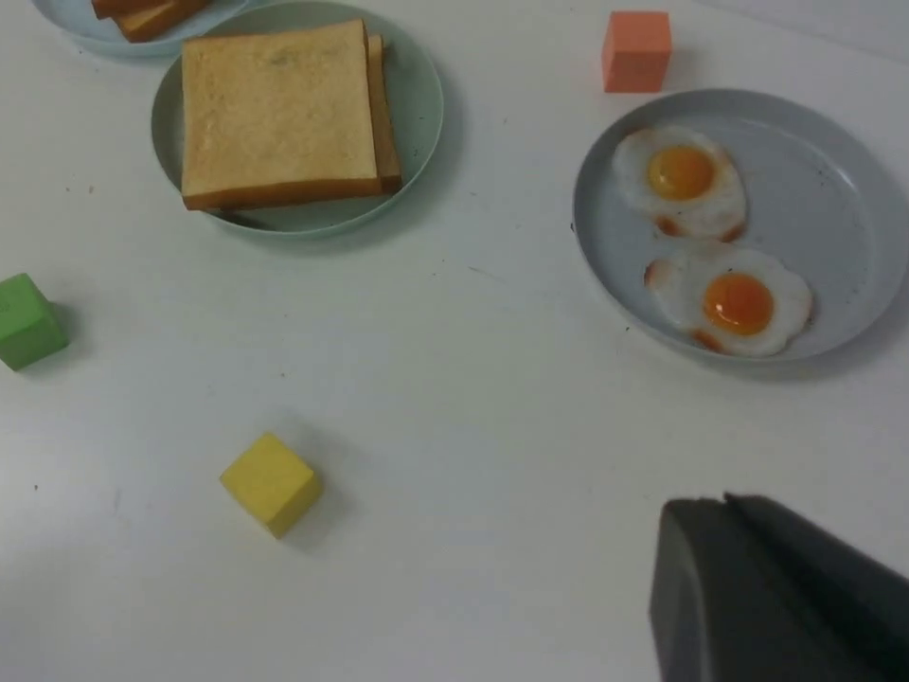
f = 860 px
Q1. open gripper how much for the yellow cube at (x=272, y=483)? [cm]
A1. 4.5 cm

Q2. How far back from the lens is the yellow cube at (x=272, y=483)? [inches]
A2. 16.8 in

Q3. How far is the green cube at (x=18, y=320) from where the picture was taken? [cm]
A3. 47.6 cm

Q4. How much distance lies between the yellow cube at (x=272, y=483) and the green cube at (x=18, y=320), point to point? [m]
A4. 0.175 m

